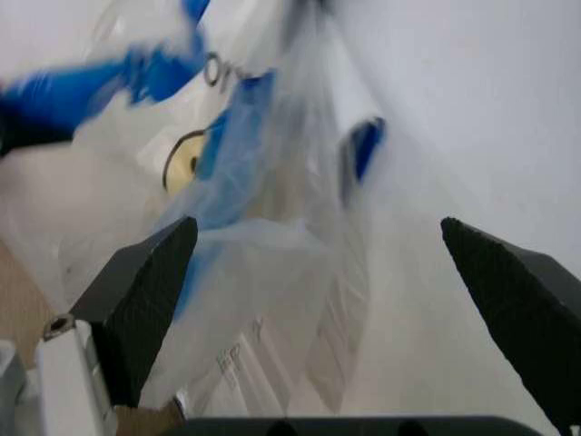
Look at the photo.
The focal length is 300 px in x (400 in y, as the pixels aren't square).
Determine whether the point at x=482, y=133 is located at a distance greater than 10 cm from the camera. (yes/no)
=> Yes.
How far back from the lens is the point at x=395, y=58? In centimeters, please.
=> It's about 32.9 cm away.
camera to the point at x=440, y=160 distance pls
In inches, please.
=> I'd estimate 13.4 in.
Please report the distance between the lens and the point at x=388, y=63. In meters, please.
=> Approximately 0.334 m.
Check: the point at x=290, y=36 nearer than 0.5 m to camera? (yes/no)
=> Yes.
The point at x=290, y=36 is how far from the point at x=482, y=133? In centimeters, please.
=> Roughly 23.2 cm in a straight line.
